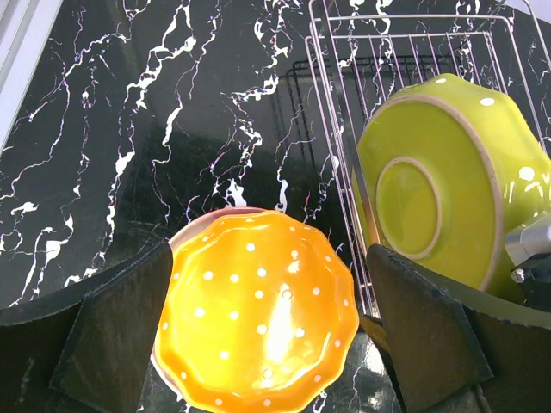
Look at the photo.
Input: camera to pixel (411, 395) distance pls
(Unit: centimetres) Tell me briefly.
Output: Its depth is about 10.5 cm.
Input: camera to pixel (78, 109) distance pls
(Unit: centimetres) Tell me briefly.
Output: Its depth is about 35.4 cm.
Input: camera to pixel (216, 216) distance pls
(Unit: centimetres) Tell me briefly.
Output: Its depth is about 35.3 cm.
